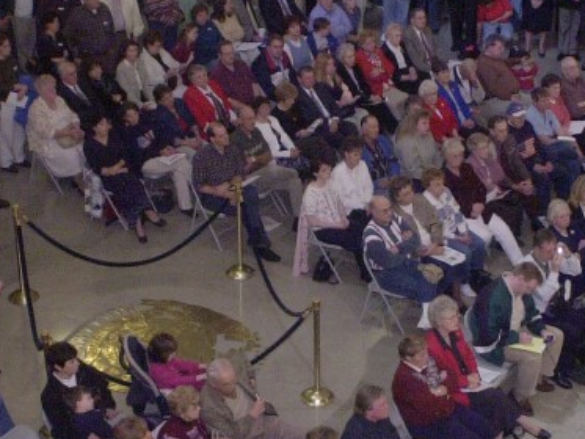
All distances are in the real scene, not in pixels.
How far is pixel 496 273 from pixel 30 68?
5.53 m

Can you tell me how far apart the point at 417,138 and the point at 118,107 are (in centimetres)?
260

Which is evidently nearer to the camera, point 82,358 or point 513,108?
point 82,358

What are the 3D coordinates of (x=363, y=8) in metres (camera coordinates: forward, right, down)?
(15.90, 0.81, -2.40)

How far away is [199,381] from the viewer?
349 inches

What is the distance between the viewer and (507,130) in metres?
11.7

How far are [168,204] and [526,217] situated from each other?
10.3 ft

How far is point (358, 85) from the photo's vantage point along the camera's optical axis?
1311 centimetres

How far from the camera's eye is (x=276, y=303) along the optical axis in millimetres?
10731

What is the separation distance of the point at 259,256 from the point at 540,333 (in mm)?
2467

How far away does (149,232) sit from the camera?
1191 centimetres

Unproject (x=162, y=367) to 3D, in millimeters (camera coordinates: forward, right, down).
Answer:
(8746, -822, 938)

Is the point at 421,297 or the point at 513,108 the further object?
the point at 513,108

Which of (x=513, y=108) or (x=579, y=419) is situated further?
(x=513, y=108)

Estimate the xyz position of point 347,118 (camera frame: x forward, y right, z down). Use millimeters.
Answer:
(12756, 507, -927)

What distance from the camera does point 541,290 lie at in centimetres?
974

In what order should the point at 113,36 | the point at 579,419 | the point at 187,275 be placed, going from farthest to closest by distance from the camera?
the point at 113,36 → the point at 187,275 → the point at 579,419

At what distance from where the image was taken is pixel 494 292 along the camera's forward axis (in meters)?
9.16

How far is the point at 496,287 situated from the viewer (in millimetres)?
9177

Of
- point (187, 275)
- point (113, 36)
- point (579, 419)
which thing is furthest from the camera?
point (113, 36)

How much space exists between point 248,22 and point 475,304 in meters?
6.63

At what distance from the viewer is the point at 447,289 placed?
34.6 feet

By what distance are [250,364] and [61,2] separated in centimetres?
634
